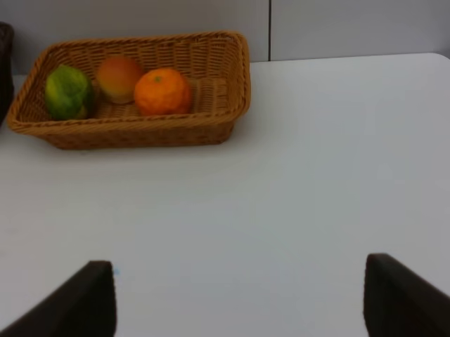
L/R offset from the gripper to the round orange fruit at (163, 93): left: 3.1 inches
the round orange fruit at (163, 93) forward distance from tips along the tool axis: 17.1 inches
